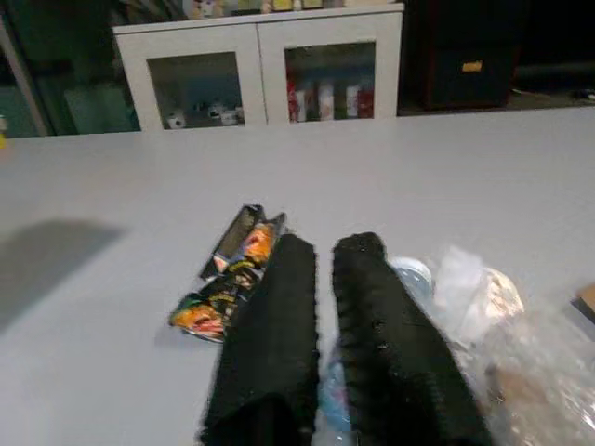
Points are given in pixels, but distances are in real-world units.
Going straight from the point at 447,274 to the point at 189,123 covers 1.05 m.
Measured from the camera, the closer of the point at 57,252 and the point at 189,123 is the point at 57,252.
Of the point at 484,163 and the point at 310,64, nearest the camera position is the point at 484,163.
The point at 203,197 is at a depth of 0.40 m.
In camera coordinates, the point at 345,98 has a depth of 1.12 m.
